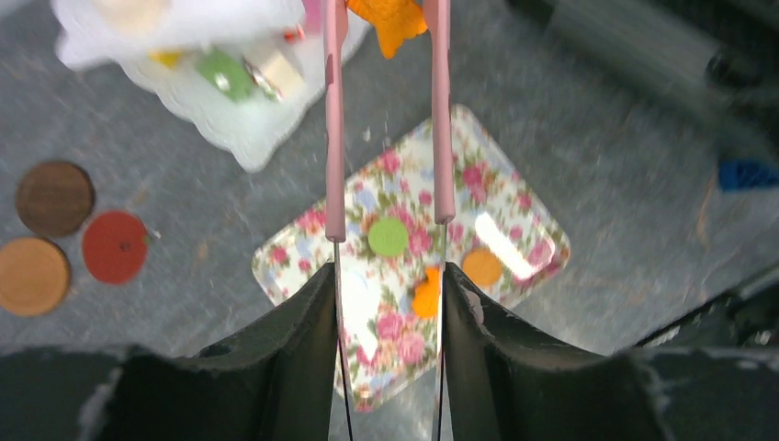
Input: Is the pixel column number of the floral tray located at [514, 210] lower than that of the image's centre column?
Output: no
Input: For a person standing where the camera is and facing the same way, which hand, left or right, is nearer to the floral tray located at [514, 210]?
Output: right
